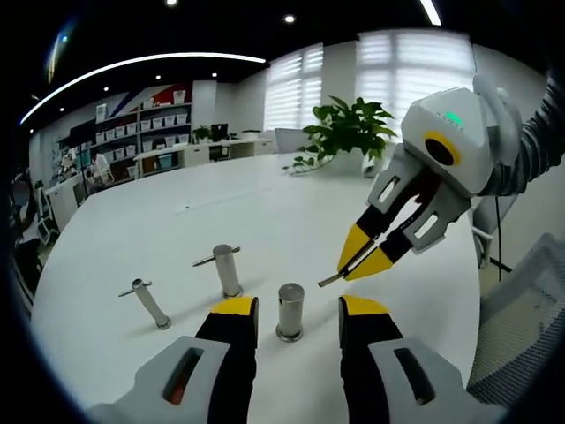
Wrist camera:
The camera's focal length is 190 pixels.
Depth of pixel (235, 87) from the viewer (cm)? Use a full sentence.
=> Pixel (235, 87) lies at roughly 461.7 centimetres from the camera.
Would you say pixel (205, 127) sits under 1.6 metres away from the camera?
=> No.
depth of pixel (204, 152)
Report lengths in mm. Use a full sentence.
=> From the viewpoint of this photo, pixel (204, 152) is 2375 millimetres away.
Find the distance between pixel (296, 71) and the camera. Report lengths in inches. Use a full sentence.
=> The distance between the lens and pixel (296, 71) is 116.9 inches.
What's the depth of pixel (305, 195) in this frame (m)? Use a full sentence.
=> In camera coordinates, pixel (305, 195) has a depth of 0.511 metres.
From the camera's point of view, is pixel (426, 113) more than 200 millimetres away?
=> No.
